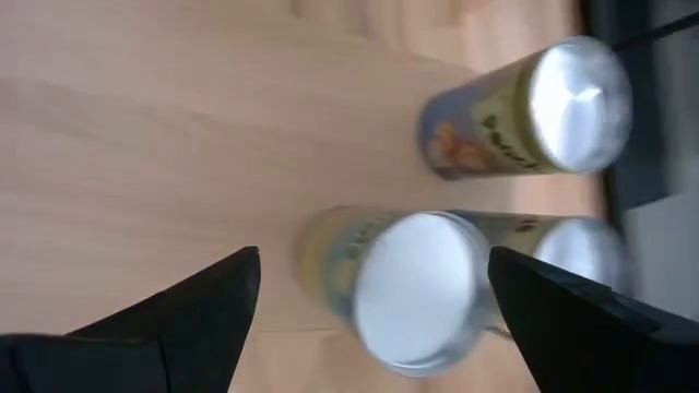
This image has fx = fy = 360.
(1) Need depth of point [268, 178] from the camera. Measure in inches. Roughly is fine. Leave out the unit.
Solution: 9
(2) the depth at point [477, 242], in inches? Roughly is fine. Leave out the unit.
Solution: 6
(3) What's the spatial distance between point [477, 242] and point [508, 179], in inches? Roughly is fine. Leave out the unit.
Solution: 8
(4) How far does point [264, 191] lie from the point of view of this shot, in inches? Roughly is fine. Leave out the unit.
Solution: 9
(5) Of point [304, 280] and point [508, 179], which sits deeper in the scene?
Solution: point [508, 179]
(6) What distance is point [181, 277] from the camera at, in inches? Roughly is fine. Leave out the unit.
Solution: 8
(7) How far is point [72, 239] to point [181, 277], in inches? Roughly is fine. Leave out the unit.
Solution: 2
